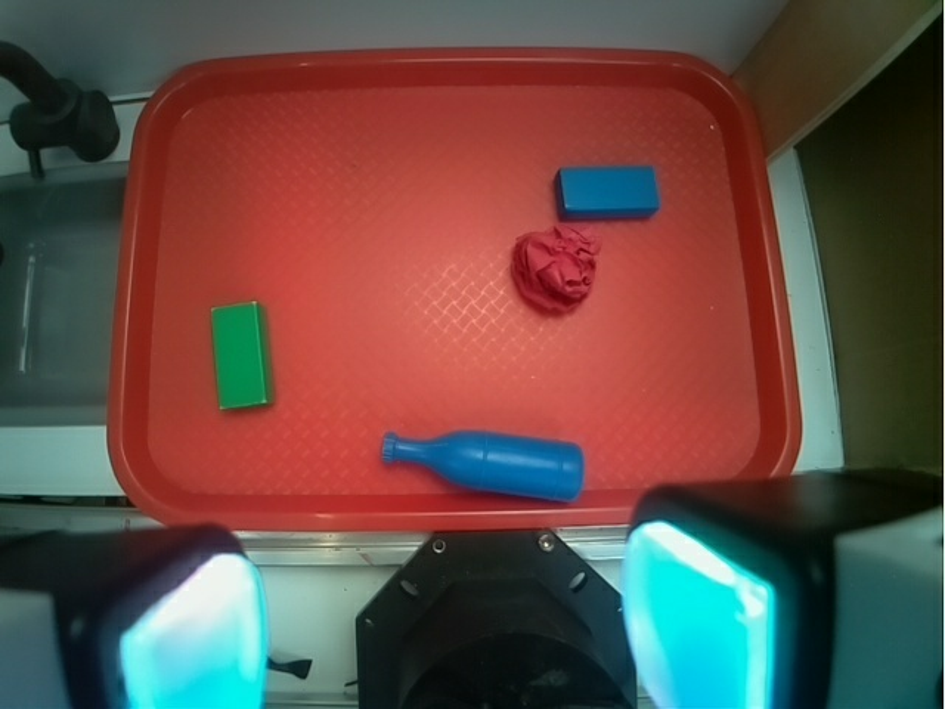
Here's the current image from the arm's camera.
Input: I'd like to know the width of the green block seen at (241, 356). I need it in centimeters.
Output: 3.6
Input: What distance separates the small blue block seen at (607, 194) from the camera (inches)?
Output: 12.4
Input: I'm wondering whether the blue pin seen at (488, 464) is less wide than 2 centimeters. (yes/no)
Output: no
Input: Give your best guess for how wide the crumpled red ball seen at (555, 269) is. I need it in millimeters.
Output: 53
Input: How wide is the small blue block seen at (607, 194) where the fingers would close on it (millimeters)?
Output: 34
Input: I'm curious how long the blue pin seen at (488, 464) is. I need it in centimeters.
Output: 11.7
